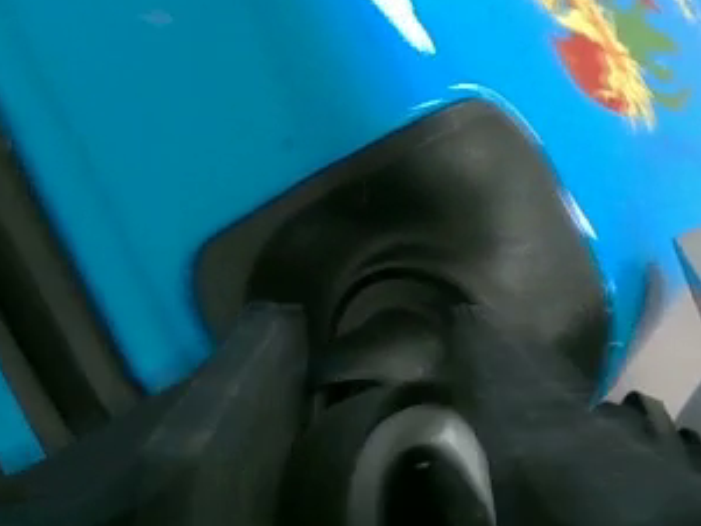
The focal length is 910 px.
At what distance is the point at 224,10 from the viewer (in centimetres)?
17.9

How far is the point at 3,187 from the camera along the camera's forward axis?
22.0 cm

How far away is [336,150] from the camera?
0.566 ft

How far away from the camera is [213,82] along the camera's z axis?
0.182m

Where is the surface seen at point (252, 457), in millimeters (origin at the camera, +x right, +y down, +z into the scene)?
(-12, 23, 110)

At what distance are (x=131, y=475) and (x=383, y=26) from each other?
0.395 feet

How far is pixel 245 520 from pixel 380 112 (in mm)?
89

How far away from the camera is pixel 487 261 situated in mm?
172

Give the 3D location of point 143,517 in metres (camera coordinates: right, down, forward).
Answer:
(-0.017, 0.020, 0.075)

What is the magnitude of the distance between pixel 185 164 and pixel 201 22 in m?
0.029

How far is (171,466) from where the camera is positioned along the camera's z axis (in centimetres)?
8.4

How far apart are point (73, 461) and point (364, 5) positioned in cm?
11.8

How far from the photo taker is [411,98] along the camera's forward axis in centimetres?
17.5

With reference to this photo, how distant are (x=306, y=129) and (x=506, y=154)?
0.040m

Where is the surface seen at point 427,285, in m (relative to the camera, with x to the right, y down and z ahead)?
(0.014, 0.004, 0.170)

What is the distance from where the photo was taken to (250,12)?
0.177m

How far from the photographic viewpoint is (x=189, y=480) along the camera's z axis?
87 millimetres

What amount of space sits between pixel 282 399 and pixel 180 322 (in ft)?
0.236
